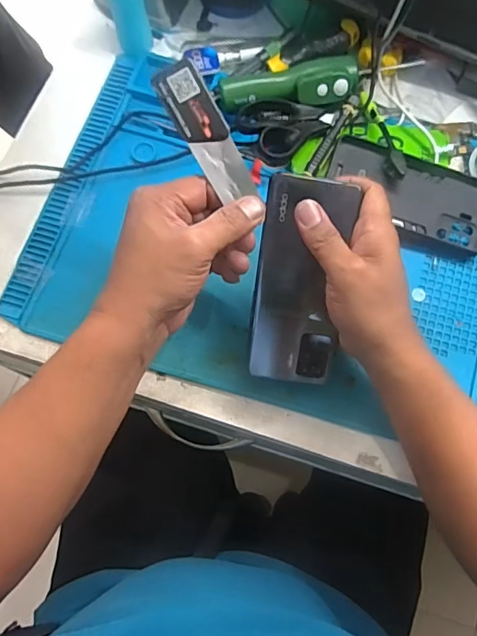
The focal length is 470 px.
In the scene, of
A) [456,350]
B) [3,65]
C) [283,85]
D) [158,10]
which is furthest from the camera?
[3,65]

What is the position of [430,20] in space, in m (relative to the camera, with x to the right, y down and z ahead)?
(0.244, -0.371, 0.612)

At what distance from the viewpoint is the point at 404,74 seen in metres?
0.519

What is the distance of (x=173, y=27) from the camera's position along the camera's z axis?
558mm

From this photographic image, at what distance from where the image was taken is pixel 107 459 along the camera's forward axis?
0.576m

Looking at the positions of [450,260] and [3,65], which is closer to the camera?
[450,260]

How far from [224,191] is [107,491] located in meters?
0.397

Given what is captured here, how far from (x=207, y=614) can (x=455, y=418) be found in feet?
0.765

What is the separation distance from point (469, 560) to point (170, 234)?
0.321 meters

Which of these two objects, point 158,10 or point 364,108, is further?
point 158,10

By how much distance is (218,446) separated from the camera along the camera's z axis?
0.472 meters

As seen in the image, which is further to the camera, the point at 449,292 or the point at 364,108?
the point at 364,108

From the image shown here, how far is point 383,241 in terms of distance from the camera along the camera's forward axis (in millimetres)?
335

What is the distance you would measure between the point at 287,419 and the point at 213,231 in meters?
0.173

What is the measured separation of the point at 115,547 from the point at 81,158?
430 mm

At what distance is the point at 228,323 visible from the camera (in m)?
0.429

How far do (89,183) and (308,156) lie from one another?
0.705ft

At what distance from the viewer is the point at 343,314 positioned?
328mm

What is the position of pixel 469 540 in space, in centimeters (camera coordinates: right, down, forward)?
(17.1, 16.5, 31.5)

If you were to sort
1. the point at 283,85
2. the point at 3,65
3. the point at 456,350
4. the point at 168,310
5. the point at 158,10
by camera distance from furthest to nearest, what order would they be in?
the point at 3,65
the point at 158,10
the point at 283,85
the point at 456,350
the point at 168,310

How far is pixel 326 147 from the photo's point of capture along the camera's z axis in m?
0.463

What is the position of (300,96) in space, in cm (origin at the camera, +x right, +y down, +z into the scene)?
(6.3, -21.4, 47.9)

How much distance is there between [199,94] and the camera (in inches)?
13.95
